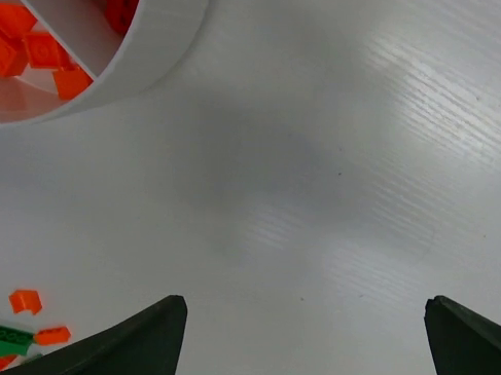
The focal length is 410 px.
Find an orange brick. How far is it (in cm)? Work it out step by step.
Pixel: (49, 336)
Edges: (34, 339), (70, 333)
Apparent span = sqrt((70 - 34)^2 + (339 - 333)^2) = 36 px
Real span: about 2.8 cm
Distance = focal length * real span / apparent span = 410 * 2.8 / 36 = 31.9 cm
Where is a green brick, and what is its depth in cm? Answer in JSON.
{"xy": [6, 341], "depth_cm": 30.3}
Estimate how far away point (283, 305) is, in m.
0.29
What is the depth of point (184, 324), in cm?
15.0
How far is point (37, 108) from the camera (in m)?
0.17
